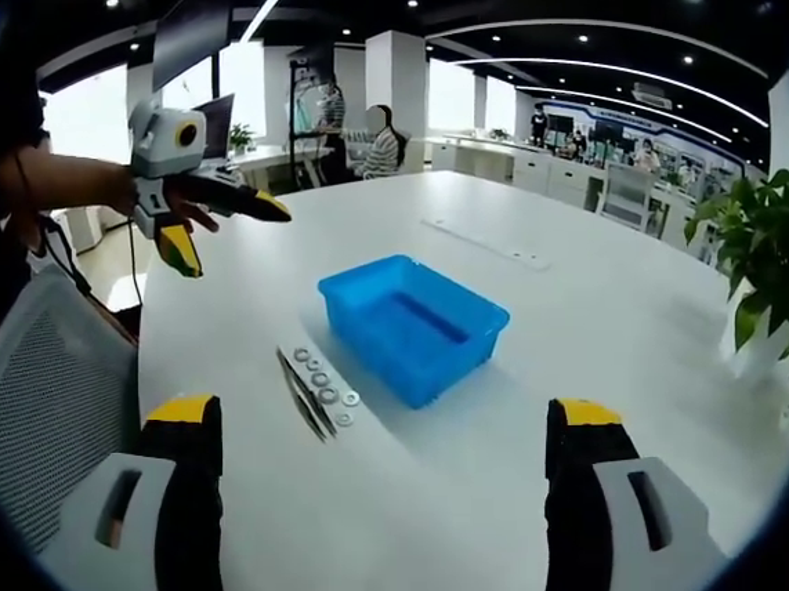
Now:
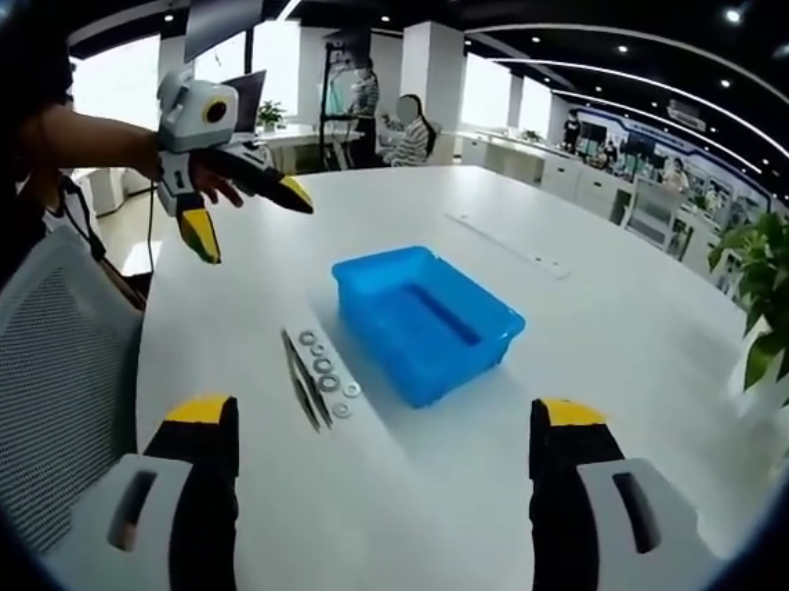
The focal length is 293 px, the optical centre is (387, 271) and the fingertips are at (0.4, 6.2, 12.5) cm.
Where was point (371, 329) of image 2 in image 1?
[363, 339]
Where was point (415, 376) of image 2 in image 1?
[410, 379]
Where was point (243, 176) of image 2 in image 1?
[218, 197]
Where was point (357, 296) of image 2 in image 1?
[346, 309]
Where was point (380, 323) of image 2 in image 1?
[372, 333]
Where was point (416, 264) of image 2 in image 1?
[399, 272]
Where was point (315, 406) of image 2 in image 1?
[319, 418]
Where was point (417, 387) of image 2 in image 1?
[414, 389]
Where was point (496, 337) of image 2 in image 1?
[483, 333]
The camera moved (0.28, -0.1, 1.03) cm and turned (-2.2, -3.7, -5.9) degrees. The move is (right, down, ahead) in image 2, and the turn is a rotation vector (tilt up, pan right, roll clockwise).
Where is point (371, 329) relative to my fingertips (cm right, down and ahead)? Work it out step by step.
Match in image 1: (363, 339)
Lens distortion: small
With the camera's turn undone = (363, 339) rotated by (2.2, 3.7, 5.9) degrees = (376, 325)
Disparity in x = 376 - 371 = 5 px, too small to triangulate
Estimated depth ~ 25.3 cm
Right of the camera = (x - centre x) * depth / focal length = (371 - 387) * 25.3 / 293 = -1.4 cm
Down from the camera = (y - centre y) * depth / focal length = (329 - 271) * 25.3 / 293 = 5.0 cm
Offset = (right, down, depth) - fingertips = (-1.4, 5.0, 25.3) - (0.4, 6.2, 12.5) = (-1.8, -1.2, 12.8) cm
Is that point where the fingertips would close? no
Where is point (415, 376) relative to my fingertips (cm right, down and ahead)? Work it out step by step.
Match in image 1: (410, 379)
Lens distortion: small
With the camera's turn undone = (410, 379) rotated by (2.2, 3.7, 5.9) degrees = (418, 370)
Disparity in y = 370 - 376 = -6 px, too small to triangulate
Estimated depth ~ 20.0 cm
Right of the camera ~ 2.0 cm
Down from the camera ~ 7.5 cm
Offset = (right, down, depth) - fingertips = (2.0, 7.5, 20.0) - (0.4, 6.2, 12.5) = (1.6, 1.3, 7.5) cm
Is that point where the fingertips would close? no
